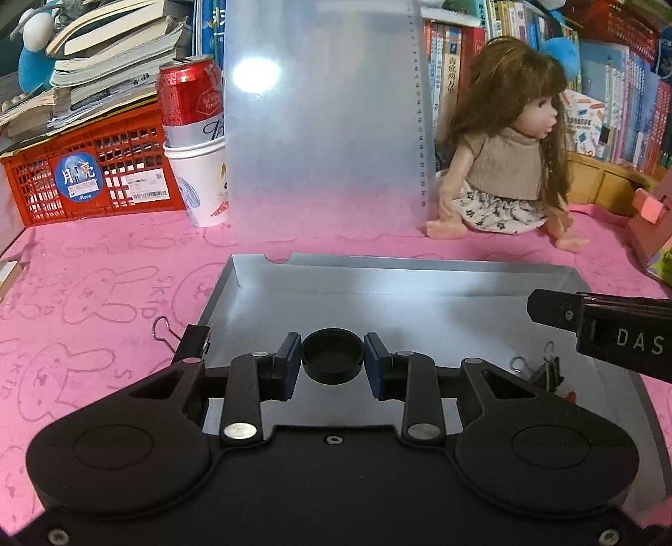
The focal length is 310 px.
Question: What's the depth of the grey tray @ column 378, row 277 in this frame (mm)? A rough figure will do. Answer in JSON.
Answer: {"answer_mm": 236}

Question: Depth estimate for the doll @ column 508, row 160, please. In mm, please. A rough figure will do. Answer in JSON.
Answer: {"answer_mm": 299}

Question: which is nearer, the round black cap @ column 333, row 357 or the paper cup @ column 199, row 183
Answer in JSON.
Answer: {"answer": "round black cap"}

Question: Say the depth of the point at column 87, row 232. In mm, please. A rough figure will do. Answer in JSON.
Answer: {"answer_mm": 324}

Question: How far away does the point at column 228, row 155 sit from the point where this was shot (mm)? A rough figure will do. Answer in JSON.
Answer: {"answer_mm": 286}

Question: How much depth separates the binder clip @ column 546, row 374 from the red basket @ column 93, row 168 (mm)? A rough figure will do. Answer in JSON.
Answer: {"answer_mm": 159}

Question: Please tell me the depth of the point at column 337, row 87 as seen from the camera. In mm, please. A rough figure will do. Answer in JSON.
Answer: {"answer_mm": 293}

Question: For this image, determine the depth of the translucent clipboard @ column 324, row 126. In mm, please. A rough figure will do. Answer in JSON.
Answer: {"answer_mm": 303}

